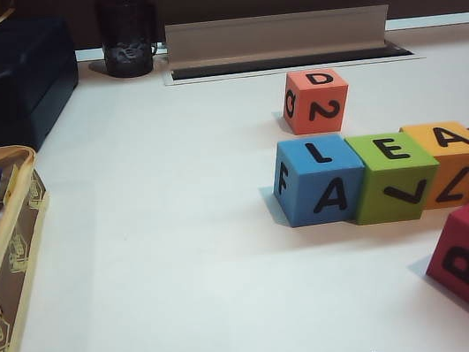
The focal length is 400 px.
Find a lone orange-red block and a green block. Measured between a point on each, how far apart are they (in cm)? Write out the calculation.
Lone orange-red block: at (316, 101), depth ≈ 41.5 cm
Green block: at (391, 175), depth ≈ 28.6 cm
Difference across the image ≈ 9.0 cm
Depth difference = 41.5 − 28.6 = 12.9 cm
Distance = √(difference across the image² + depth difference²) = √(9.0² + 12.9²) = 15.7 cm
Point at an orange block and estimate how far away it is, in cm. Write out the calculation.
Location: (447, 159)
Edges: (433, 123), (441, 208)
Size in the image = √((441 − 433)² + (208 − 123)²) = 85 px
True size ≈ 6.9 cm
Distance from the camera = focal length × true size ÷ size in the image = 400 × 6.9 ÷ 85 = 32.5 cm
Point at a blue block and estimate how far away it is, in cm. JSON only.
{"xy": [319, 179], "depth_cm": 29.0}
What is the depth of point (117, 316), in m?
0.257
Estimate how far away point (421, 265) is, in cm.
27.6
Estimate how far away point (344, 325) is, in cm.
24.1
